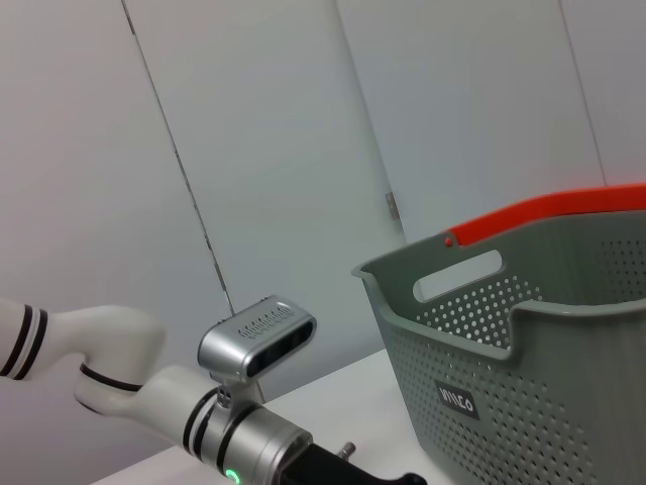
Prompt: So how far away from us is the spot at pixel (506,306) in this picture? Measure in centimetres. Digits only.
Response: 66.9

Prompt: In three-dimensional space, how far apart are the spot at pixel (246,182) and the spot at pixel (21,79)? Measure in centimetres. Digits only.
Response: 33.7

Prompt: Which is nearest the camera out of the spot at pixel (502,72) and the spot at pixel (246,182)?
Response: spot at pixel (502,72)

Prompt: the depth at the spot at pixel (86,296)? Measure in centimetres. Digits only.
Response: 88.6

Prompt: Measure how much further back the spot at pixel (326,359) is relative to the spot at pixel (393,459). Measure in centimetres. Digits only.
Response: 35.2

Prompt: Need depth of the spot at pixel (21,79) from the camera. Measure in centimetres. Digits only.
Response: 85.3

